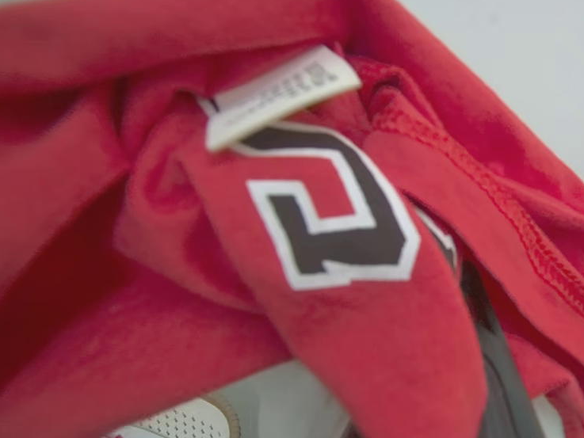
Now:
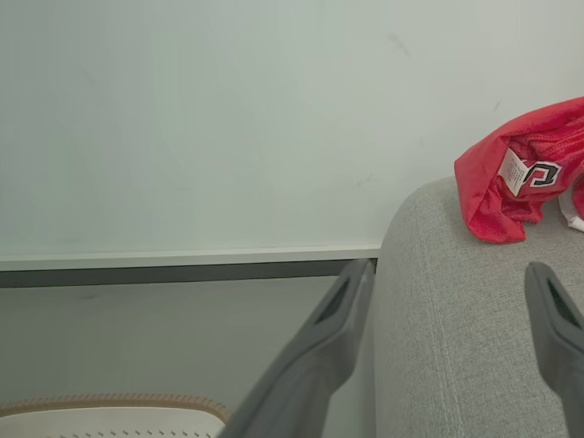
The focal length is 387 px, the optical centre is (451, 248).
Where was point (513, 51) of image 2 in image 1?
out of view
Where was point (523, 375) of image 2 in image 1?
out of view
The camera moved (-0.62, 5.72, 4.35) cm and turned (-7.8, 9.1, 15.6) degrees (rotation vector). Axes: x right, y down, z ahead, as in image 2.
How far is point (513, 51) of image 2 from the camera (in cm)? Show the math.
Same point in image 1: out of view, so can't triangulate
Depth by eye ≈ 59.0 cm
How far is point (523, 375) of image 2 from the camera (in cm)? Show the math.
Same point in image 1: out of view, so can't triangulate
Depth by eye ≈ 22.5 cm
